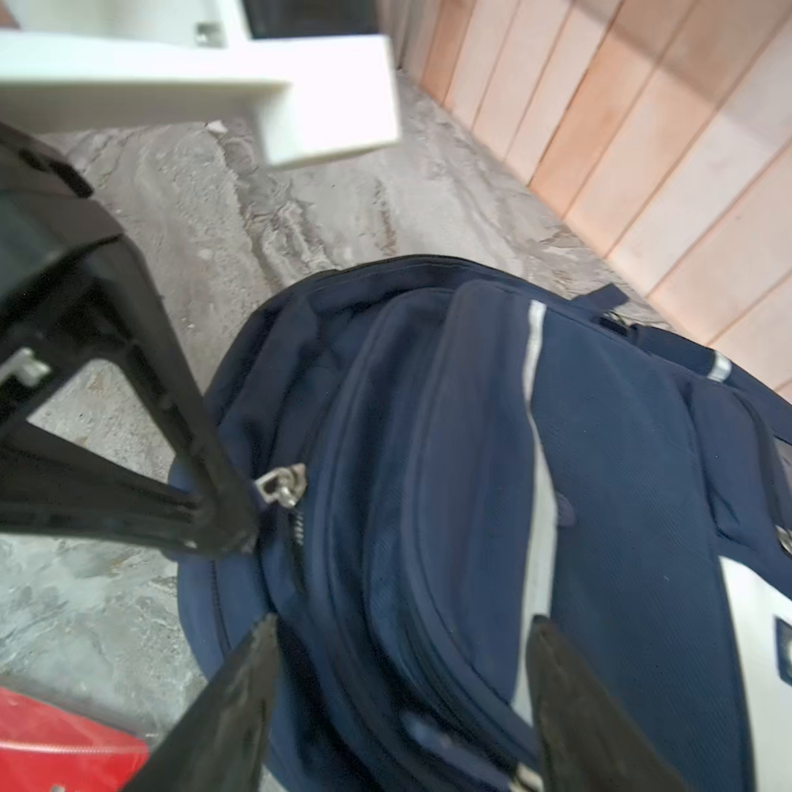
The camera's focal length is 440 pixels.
> How far is the bag at (504,457) in front of your fingers, counting only the gripper's forward direction? Tell me briefly.
0.093 meters forward.
> How far laterally do the gripper fingers have to travel to be aligned with the bag at (504,457)? Tell me briefly.
Roughly 0.046 meters to the right for the bag at (504,457).
